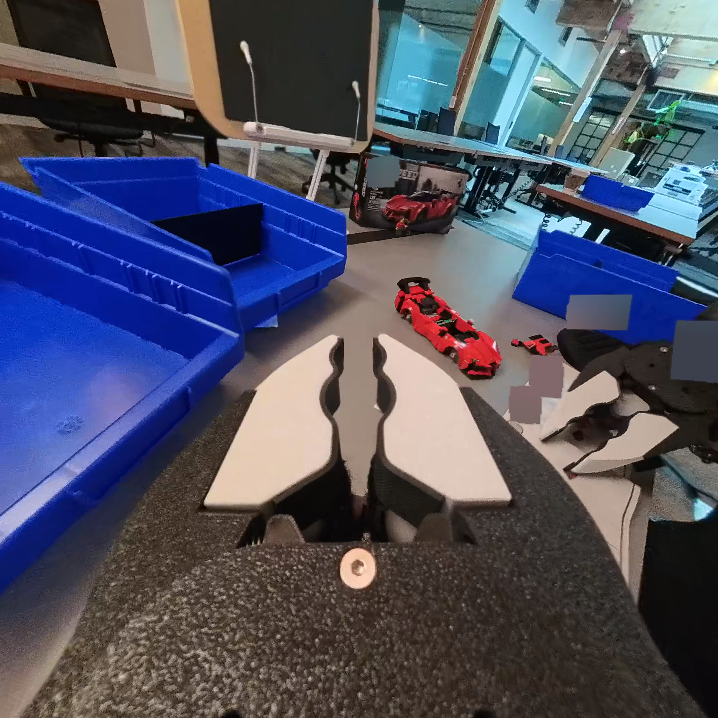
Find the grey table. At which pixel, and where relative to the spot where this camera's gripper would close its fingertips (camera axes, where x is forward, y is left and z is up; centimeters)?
(466, 264), offset (53.2, -24.2, 20.3)

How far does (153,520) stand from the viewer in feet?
0.200

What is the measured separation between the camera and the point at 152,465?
215 mm

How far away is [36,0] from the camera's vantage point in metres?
1.723

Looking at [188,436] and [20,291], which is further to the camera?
[20,291]

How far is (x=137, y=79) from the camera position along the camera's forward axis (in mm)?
1368

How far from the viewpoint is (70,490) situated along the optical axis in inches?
5.85

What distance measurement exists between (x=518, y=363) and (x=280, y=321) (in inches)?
12.89

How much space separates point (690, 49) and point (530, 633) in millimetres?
8779

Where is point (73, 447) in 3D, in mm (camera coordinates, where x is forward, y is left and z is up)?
(206, 195, -61)

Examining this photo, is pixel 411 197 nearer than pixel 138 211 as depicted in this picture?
No

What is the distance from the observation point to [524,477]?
68mm

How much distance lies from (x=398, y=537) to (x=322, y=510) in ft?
0.556

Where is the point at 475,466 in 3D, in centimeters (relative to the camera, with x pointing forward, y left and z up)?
(7.1, -2.7, -2.5)

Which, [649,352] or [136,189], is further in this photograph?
[136,189]

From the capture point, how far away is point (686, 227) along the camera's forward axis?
161.7cm

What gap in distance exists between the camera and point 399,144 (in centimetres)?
233.9

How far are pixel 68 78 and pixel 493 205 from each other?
4663 millimetres
